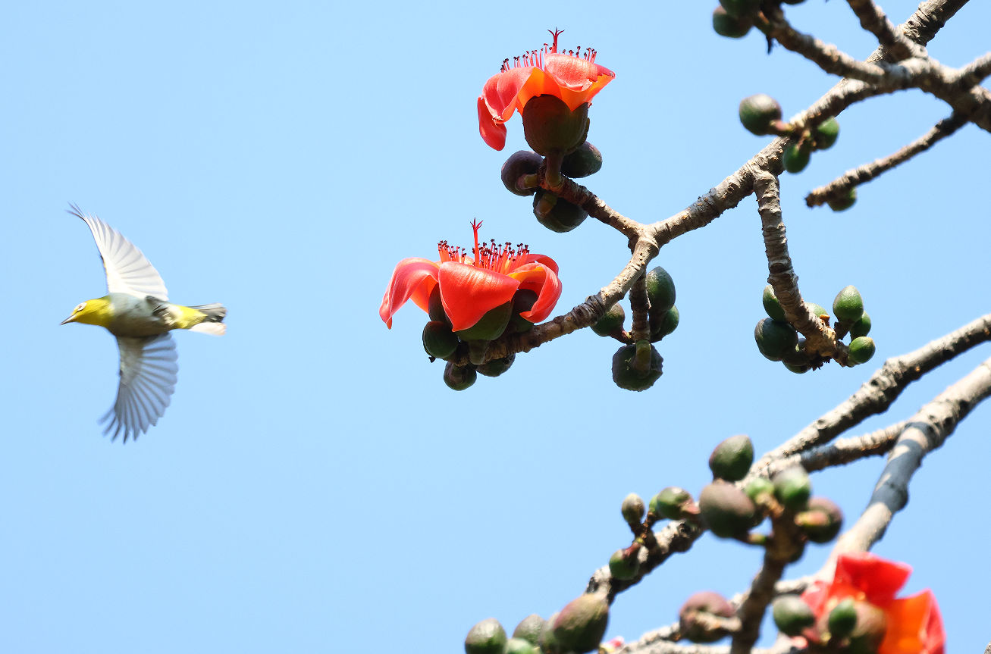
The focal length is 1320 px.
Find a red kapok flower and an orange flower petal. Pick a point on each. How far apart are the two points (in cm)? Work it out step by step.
Red kapok flower: pixel (474, 283), depth ≈ 70.8 cm
Orange flower petal: pixel (407, 286), depth ≈ 72.9 cm
Gap in the image plane ≈ 3.7 cm
Depth gap = 72.9 - 70.8 = 2.1 cm
Distance = √(gap in the image plane² + depth gap²) = √(3.7² + 2.1²) = 4.3 cm
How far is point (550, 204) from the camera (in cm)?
78.7
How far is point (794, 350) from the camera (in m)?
0.831
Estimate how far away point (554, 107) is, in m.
0.751
